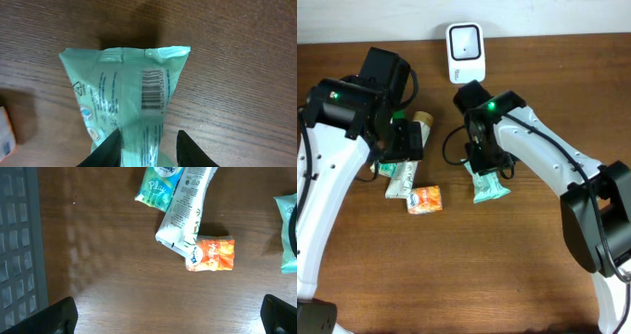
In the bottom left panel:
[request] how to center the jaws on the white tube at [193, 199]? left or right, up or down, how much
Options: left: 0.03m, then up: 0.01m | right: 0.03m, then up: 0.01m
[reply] right: 0.03m, then up: 0.01m
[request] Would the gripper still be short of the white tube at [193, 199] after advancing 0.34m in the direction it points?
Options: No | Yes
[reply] No
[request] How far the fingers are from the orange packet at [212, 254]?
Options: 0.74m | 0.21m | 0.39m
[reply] 0.21m
